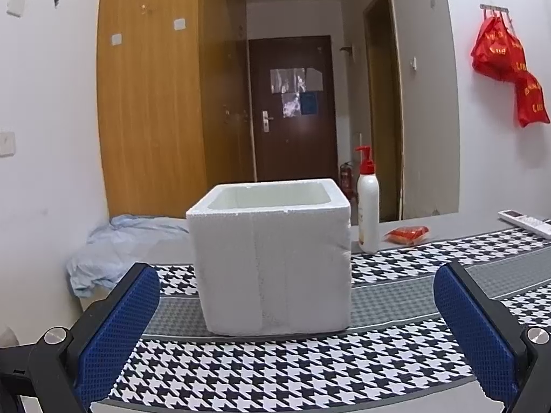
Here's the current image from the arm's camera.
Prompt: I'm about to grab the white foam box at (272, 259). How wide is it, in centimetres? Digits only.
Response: 17.3

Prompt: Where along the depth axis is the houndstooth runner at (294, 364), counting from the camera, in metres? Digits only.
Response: 0.311

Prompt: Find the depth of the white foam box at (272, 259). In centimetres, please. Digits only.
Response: 34.8

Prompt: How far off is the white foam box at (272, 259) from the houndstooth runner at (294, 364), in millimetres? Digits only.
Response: 120

